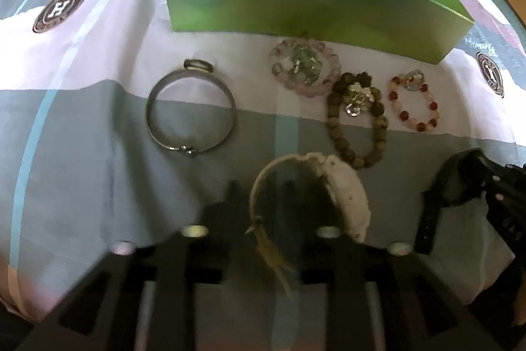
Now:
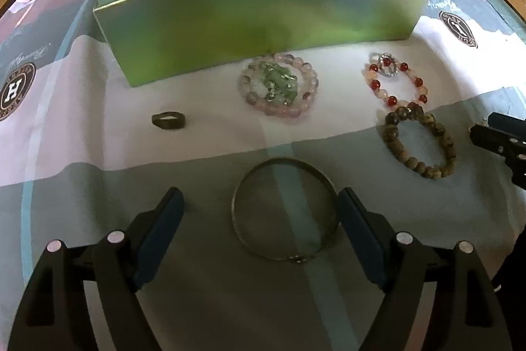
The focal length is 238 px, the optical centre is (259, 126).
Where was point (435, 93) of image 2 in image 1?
[446, 121]
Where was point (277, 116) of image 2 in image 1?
[294, 91]
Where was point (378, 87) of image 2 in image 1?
[395, 99]
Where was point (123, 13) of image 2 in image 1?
out of view
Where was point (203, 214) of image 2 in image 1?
[203, 154]
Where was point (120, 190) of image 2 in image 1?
[137, 114]
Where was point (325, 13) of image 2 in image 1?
[364, 16]
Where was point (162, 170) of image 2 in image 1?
[180, 107]
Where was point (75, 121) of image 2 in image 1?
[113, 47]
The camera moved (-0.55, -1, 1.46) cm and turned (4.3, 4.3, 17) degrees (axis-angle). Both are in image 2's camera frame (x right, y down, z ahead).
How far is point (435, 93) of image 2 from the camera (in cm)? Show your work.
In image 1: (446, 121)
Lens distortion: too large to triangulate
Depth by eye: about 17.4 cm
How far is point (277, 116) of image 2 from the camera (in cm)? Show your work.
In image 1: (294, 91)
Lens distortion: small
With the camera's turn undone = (294, 91) rotated by (-4.3, -4.3, -17) degrees = (267, 103)
Shift in y = 103 - 116 = -13 px
Pixels from centre = 103 - 126 = -23 px
Depth = (focal length * move down - pixels from centre * move ahead) / shift = (238 * (-1) - (-23) * 1.46) / (-13) = (-238 - (-33.58)) / (-13) = -204.42 / (-13) = 15.7 cm
